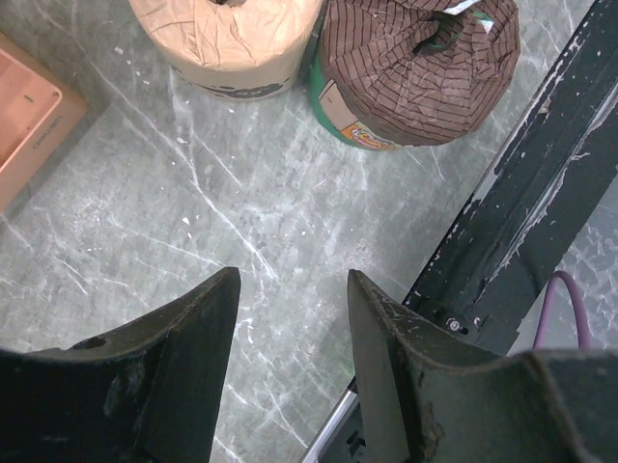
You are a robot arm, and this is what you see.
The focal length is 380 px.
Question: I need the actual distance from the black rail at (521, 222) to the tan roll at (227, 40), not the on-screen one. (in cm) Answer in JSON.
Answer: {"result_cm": 31.3}

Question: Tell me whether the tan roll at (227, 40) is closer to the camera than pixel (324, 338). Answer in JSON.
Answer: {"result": true}

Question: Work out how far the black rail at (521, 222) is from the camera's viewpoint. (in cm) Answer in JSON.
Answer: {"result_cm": 36.5}

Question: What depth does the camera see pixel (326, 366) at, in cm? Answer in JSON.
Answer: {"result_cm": 36.4}

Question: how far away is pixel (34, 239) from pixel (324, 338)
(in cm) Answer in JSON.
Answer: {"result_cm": 26.6}

